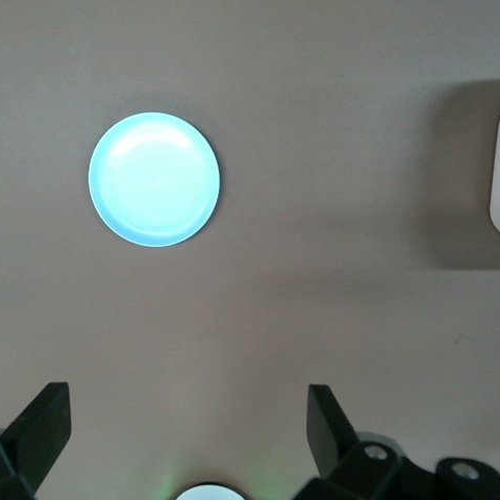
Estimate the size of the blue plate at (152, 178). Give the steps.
Real size: about 18.7 cm
Edges: (154, 113), (154, 247)
Size in the image = 247 - 113 = 134 px
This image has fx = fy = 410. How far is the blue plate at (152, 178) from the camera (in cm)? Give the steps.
Depth = focal length * real size / size in the image = 410 * 18.7 / 134 = 57.2 cm
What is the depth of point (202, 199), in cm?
57.5
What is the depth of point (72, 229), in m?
0.61
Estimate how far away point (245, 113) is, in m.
0.56
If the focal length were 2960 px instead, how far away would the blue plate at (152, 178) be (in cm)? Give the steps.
Depth = focal length * real size / size in the image = 2960 * 18.7 / 134 = 413.1 cm
